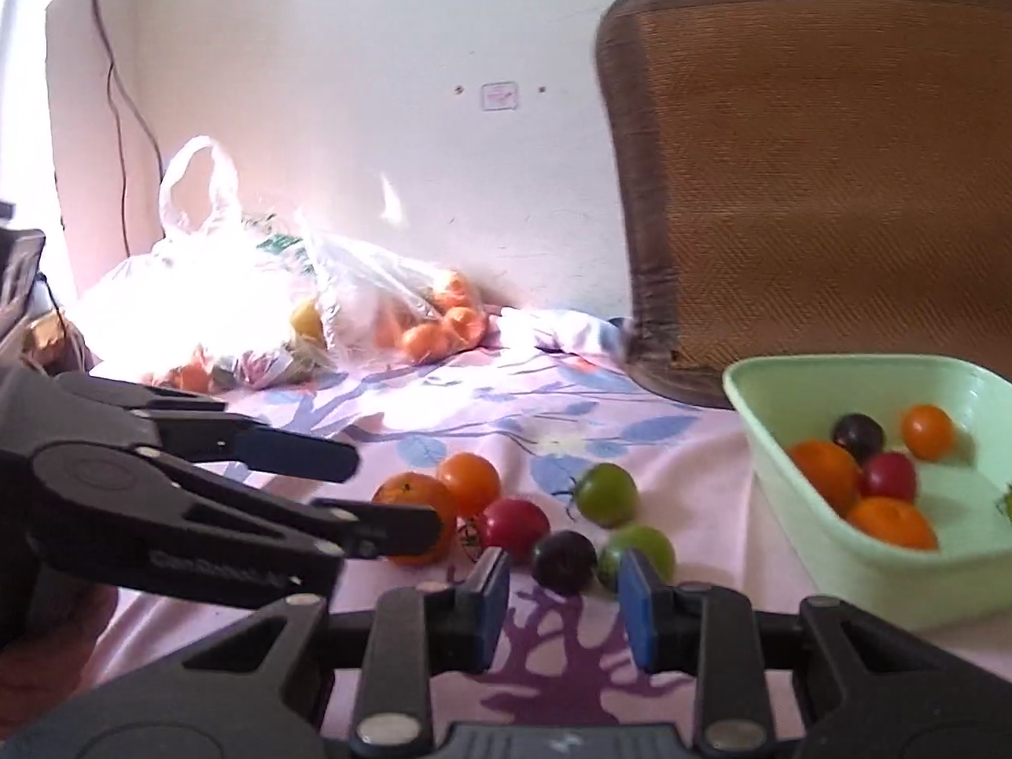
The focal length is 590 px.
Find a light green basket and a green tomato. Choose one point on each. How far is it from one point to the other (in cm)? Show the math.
Light green basket: at (983, 566), depth: about 14.3 cm
Green tomato: at (607, 495), depth: about 24.6 cm
Offset across the image: about 11.2 cm
Depth offset = 24.6 - 14.3 = 10.3 cm
Total distance = sqrt(offset across the image^2 + depth offset^2) = sqrt(11.2^2 + 10.3^2) = 15.2 cm
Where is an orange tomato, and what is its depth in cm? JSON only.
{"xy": [891, 521], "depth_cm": 18.4}
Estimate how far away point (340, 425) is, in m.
0.354
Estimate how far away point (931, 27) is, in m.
0.271
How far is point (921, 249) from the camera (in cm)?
34.4
